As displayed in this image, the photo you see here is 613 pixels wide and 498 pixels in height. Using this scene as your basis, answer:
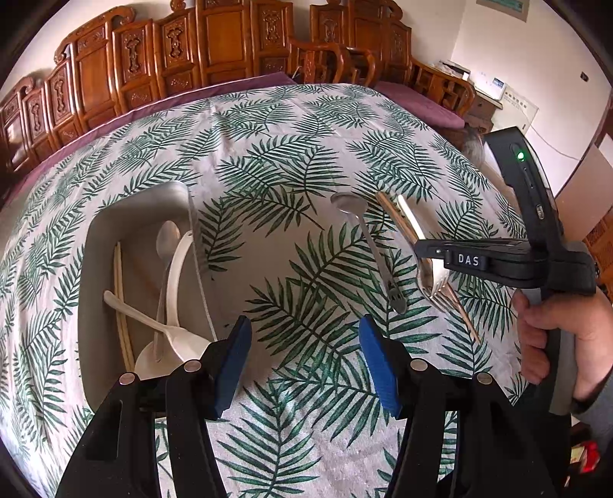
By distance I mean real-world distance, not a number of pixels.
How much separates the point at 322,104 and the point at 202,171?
0.34 meters

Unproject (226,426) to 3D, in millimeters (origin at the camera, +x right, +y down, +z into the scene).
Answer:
(-62, 128, 143)

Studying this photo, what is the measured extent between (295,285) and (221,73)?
120.9 cm

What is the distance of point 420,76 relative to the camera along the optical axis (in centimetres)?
101.4

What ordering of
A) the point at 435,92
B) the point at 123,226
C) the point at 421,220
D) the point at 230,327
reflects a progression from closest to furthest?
the point at 230,327 < the point at 123,226 < the point at 421,220 < the point at 435,92

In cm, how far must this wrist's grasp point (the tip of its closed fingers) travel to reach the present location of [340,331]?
7.5

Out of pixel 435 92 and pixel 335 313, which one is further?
pixel 435 92

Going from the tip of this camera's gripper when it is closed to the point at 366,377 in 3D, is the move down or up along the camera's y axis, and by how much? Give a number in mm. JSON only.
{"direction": "down", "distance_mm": 62}

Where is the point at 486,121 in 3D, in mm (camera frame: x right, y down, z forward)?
(1252, -968, 1057)

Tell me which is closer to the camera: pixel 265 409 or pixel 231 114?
pixel 265 409

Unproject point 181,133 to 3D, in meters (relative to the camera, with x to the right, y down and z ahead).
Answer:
(-0.238, -0.243, 0.358)

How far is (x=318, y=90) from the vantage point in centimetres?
51.8

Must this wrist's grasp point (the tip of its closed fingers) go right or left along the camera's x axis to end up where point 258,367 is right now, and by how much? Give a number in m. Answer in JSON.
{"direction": "left", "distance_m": 0.038}

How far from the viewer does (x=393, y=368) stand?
0.08 m

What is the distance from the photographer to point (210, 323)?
5.34 inches

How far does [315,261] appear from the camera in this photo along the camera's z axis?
23.0cm

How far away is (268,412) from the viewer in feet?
0.50

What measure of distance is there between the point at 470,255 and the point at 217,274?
211mm

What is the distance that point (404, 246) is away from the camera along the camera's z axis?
9.85 inches

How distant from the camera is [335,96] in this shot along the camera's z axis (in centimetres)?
50.3

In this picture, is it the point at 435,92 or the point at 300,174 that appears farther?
the point at 435,92

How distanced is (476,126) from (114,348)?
6.259 ft

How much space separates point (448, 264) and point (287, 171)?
0.775 feet

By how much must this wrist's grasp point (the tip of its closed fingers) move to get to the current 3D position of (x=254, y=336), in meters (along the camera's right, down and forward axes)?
(-0.043, 0.028, 0.056)

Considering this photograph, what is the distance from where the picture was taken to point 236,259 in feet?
0.73

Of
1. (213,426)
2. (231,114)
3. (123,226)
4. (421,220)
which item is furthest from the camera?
(231,114)

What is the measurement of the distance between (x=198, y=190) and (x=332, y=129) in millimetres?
266
